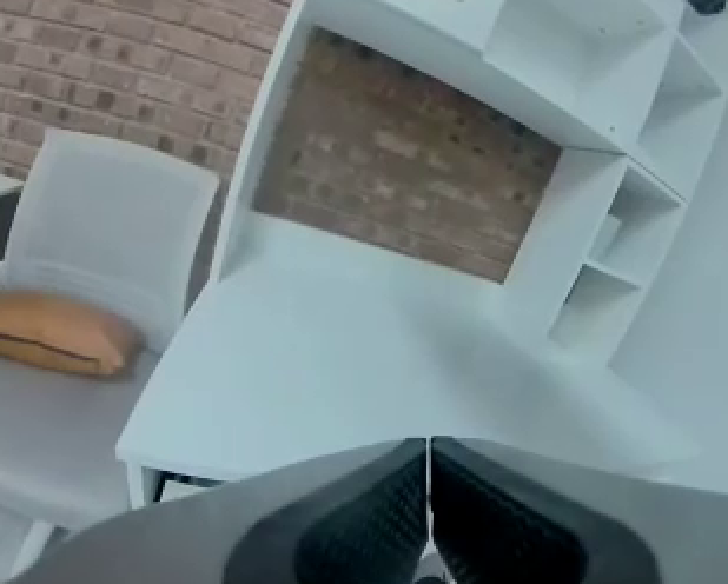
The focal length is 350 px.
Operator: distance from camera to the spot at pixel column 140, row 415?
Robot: 12.5 inches
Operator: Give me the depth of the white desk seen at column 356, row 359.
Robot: 21.0 inches
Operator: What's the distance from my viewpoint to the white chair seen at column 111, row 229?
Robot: 28.6 inches
